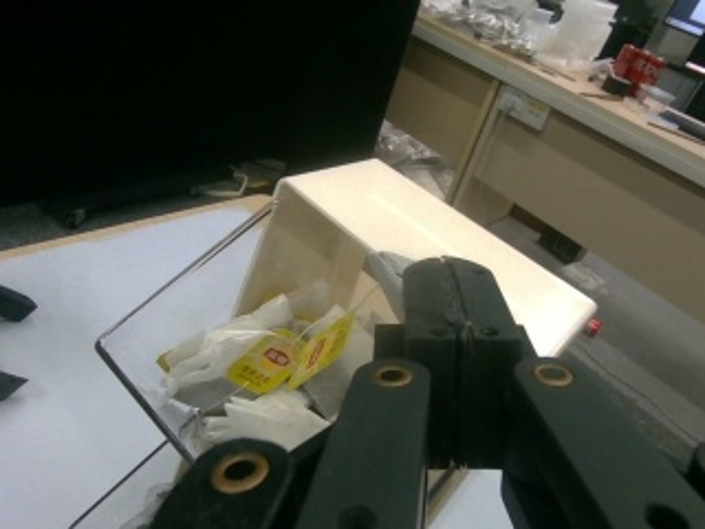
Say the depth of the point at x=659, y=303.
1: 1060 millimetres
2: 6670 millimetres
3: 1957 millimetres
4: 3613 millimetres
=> 3
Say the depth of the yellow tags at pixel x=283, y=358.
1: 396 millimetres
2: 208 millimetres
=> 2
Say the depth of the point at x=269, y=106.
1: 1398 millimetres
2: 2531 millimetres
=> 1
